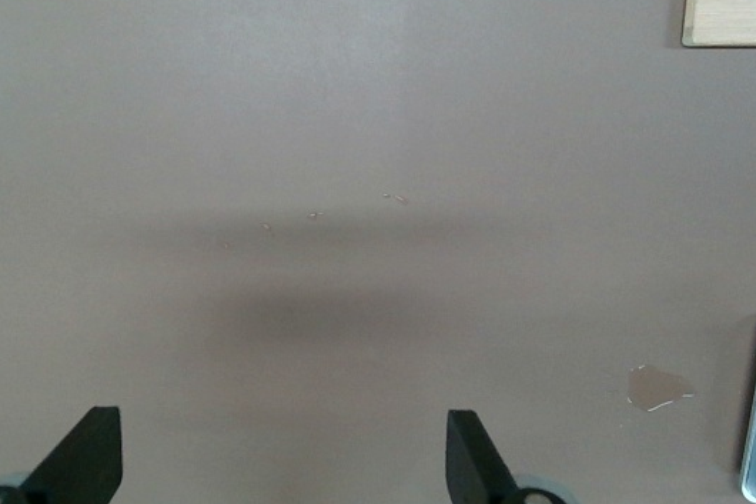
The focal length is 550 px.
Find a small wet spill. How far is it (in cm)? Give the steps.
Pixel: (654, 389)
Endpoints: (628, 389), (693, 389)
Size in pixels = 693 - 628 = 65 px
True size ~ 6.7 cm
Depth = focal length * true size / size in pixels = 550 * 6.7 / 65 = 56.7 cm
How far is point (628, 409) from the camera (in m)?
0.569
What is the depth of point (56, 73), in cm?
51.3
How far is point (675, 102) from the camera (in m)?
0.509
